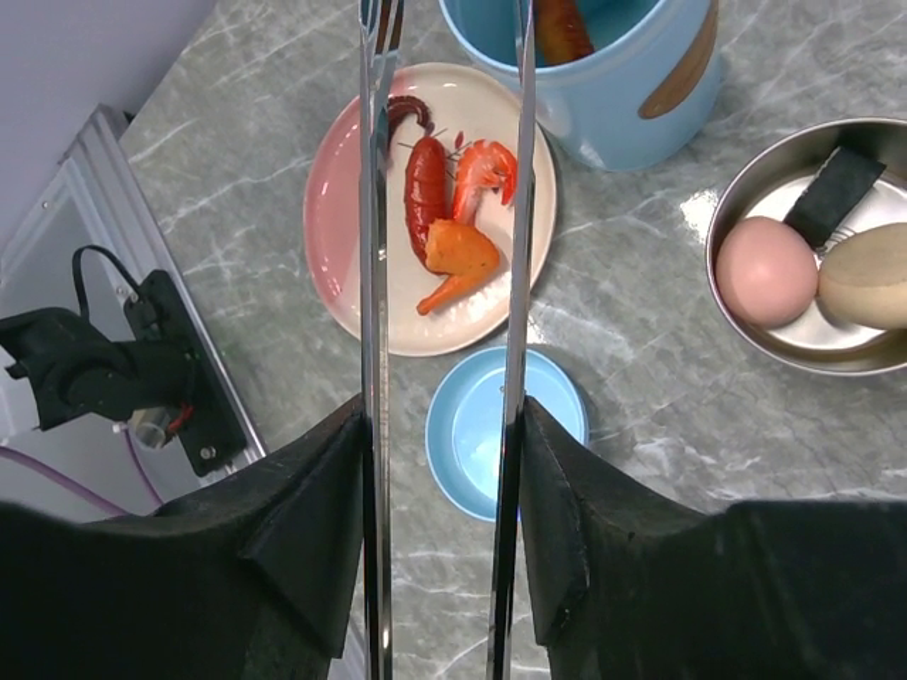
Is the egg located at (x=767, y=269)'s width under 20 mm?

No

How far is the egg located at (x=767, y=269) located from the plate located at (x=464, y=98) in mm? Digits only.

231

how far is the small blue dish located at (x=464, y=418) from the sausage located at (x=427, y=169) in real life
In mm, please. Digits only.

174

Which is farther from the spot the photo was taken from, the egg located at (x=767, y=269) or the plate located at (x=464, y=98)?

plate

